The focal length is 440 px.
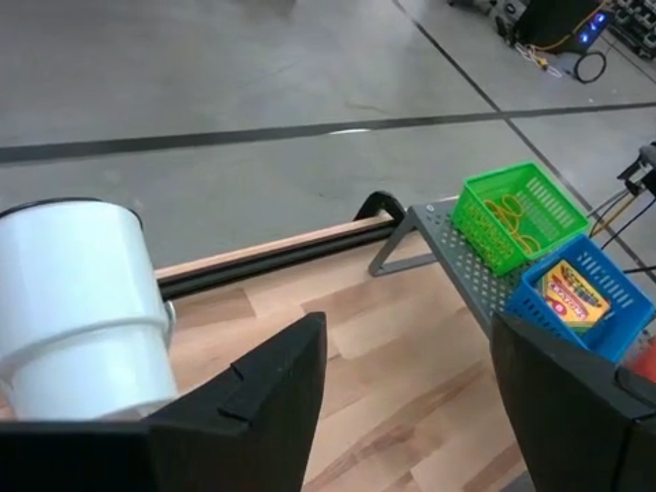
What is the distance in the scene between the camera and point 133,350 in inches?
11.85

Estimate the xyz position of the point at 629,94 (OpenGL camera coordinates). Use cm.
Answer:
(326.8, 164.5, -447.5)

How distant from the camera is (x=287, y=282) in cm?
55.5

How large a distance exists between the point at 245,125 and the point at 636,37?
18.413 feet

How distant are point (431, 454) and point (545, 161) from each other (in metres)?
2.90

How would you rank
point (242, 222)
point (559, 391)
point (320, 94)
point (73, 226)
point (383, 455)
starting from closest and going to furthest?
point (559, 391) → point (73, 226) → point (383, 455) → point (242, 222) → point (320, 94)

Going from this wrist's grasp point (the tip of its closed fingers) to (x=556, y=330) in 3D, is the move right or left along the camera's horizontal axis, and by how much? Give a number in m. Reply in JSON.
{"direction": "right", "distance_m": 0.196}

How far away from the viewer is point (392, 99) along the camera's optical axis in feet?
8.83

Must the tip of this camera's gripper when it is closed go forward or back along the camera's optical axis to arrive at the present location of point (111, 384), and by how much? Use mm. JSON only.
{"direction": "forward", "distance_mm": 177}

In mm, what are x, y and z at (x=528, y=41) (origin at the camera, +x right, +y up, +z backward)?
(2004, 2049, -4242)

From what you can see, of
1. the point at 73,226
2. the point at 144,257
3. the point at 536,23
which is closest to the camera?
the point at 73,226

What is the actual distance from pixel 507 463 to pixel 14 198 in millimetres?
1609

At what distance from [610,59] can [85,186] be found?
5737mm

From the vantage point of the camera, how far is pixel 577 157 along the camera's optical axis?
3.12 m

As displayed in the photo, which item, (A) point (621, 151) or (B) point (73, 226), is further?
(A) point (621, 151)

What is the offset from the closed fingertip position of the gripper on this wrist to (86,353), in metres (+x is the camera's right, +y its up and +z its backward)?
(-0.169, -0.046, -0.179)

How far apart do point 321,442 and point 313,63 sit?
8.289 feet

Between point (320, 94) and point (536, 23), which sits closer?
point (320, 94)

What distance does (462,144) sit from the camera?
2.65m

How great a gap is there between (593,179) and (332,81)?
77.54 inches

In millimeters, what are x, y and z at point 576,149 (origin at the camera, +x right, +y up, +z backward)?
(1889, 736, -3191)

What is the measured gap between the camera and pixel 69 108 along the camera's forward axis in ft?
5.92

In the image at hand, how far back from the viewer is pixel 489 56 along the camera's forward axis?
3706 mm

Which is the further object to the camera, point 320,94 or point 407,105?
point 407,105

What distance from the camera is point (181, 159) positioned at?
182.4 centimetres

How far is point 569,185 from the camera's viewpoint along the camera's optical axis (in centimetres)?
281.3

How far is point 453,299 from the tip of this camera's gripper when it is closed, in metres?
0.55
